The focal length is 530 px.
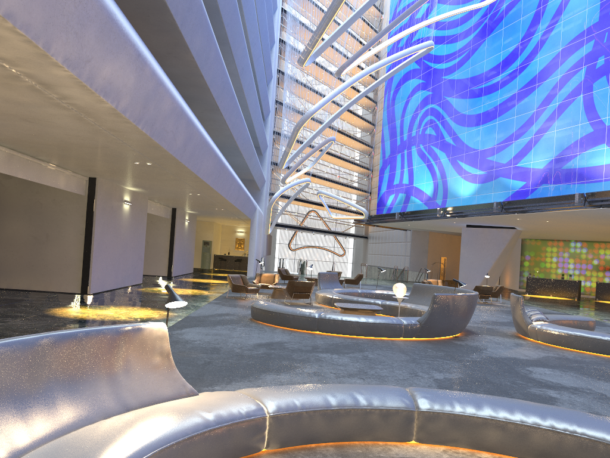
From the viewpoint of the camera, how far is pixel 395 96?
131ft

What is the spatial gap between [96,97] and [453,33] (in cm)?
3109

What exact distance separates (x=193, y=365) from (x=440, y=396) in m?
3.69

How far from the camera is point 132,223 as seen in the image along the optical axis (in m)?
19.1

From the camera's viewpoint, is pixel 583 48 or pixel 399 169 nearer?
pixel 583 48

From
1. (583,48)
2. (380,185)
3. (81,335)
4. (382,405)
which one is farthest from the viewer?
(380,185)

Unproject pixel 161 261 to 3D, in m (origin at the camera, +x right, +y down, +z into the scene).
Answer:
(-7.16, 0.72, 26.27)

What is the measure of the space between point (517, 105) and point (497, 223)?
7387 mm

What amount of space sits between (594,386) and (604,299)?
27587mm

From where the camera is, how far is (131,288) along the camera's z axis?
1828cm

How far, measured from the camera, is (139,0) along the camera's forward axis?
36.7 ft

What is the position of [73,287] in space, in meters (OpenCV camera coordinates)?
(-6.78, 1.19, 15.46)

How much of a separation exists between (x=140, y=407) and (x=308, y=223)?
45.9 metres

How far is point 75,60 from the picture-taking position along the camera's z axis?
5796 mm

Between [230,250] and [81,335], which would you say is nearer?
[81,335]

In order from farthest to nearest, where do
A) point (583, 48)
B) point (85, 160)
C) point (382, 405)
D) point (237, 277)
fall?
point (583, 48) > point (237, 277) > point (85, 160) > point (382, 405)

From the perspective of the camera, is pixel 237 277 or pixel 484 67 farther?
pixel 484 67

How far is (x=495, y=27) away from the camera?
29192 millimetres

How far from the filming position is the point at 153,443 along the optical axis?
3.34 metres

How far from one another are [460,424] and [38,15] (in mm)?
5279

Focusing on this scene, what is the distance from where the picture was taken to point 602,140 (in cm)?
2201

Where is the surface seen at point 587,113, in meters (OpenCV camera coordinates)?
(12.22, -5.76, 22.83)

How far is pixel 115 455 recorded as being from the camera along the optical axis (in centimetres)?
306
